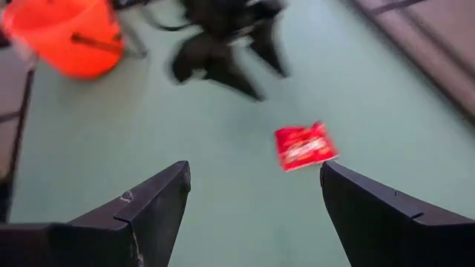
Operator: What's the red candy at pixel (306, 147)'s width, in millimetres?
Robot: About 86 millimetres across.
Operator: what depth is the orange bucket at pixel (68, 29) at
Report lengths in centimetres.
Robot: The depth is 40.1 centimetres.
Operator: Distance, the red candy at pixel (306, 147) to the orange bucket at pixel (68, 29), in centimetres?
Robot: ~43.9 centimetres
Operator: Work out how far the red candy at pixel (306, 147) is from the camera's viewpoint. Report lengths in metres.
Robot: The red candy at pixel (306, 147) sits about 0.377 metres away.
